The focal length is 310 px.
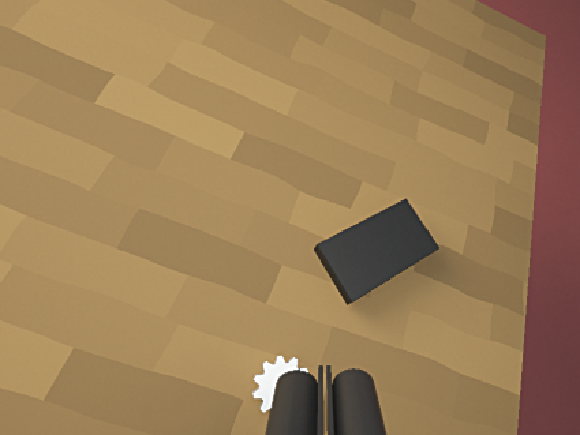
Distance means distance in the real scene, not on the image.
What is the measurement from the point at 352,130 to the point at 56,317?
1.257ft

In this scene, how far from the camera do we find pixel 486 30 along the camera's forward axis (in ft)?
1.854

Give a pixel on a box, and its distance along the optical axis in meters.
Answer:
(375, 250), 0.339 meters

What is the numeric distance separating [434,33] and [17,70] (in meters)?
0.575

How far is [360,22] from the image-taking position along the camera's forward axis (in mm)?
520

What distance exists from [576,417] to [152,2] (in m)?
1.511

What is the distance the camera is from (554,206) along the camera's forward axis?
3.936 feet

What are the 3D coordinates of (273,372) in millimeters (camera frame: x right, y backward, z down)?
(-13, -276, 146)

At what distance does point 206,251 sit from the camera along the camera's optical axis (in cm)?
33.8

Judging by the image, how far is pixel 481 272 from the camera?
0.366m

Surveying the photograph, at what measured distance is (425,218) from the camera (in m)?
0.388

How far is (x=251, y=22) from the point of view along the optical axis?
48.4cm

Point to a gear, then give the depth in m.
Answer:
[270,379], 0.274 m

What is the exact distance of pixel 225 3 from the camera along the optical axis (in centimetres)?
49.1

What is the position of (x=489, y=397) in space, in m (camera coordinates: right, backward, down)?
(0.223, -0.303, 0.202)
